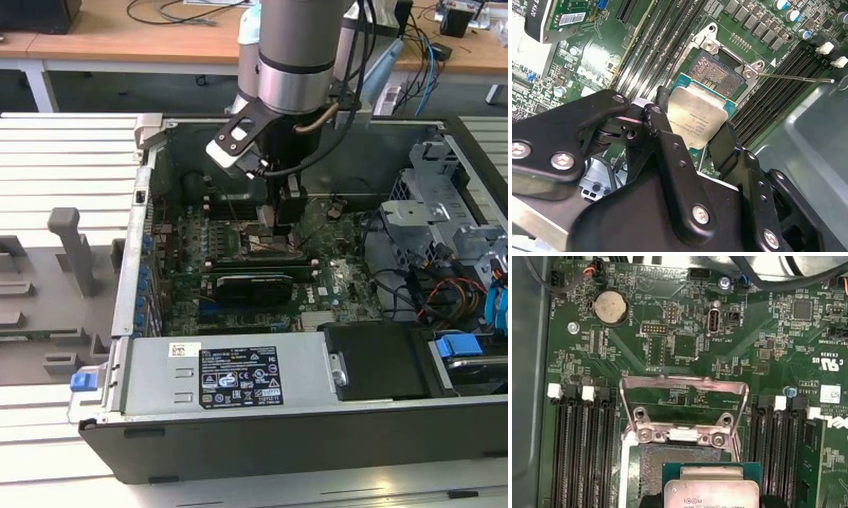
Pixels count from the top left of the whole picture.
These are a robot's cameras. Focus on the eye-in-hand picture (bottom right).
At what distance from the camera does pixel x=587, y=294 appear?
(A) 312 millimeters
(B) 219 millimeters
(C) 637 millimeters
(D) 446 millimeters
B

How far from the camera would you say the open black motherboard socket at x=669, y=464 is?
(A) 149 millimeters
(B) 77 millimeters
A

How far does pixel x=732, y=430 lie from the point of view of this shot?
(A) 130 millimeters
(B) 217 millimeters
B

